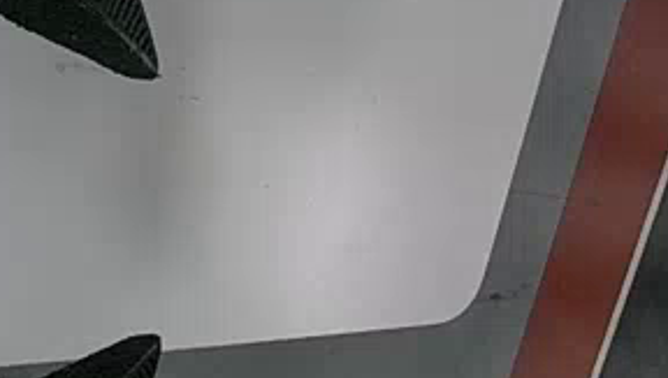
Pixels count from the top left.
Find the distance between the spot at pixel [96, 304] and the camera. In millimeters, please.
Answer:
252 mm
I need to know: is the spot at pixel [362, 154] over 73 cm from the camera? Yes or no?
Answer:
no
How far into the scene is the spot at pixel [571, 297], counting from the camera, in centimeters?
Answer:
227.0 cm
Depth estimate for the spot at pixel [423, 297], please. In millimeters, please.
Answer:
387 mm
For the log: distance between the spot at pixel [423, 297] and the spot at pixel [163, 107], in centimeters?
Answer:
24.0 cm
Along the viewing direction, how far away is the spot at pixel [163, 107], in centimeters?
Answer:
24.8 cm
